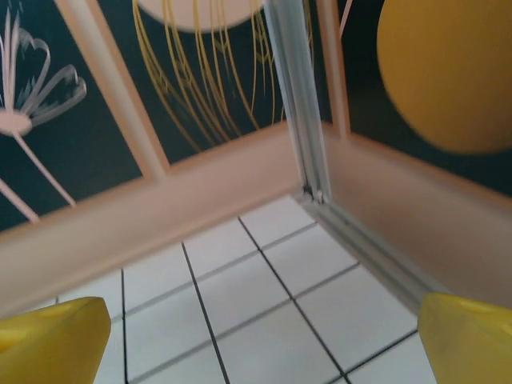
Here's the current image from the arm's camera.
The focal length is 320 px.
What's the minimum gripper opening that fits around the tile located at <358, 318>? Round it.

9 centimeters

